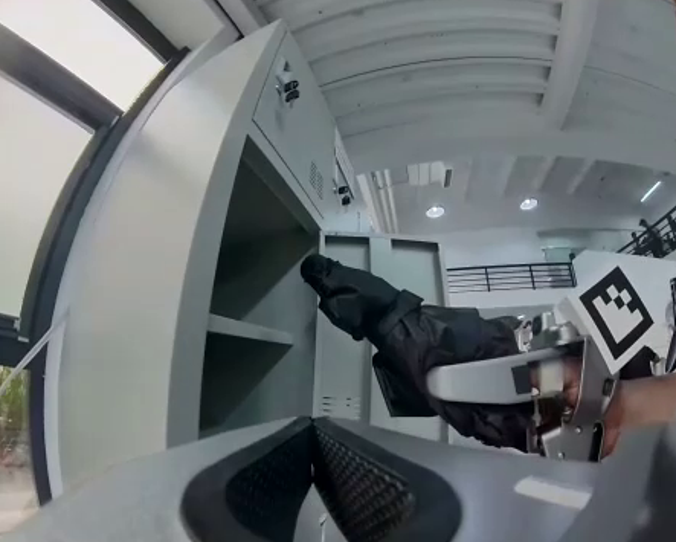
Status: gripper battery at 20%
1. Depth reading at the umbrella @ column 411, row 341?
Estimated at 18.3 cm.
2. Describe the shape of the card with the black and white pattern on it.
It is a flat square, tilted in view.
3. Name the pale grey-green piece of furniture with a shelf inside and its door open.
A metal locker
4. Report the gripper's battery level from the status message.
20%
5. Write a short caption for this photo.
Grippers working by an open locker
6. The surface at column 443, row 249 is less than 30 cm from camera, true? Write 1 for yes and 0 for no.
0
7. distance camera the surface at column 148, row 237
Its depth is about 19.7 cm.
8. In this picture, how far from the camera is the surface at column 189, row 205?
It's 18.5 cm away.
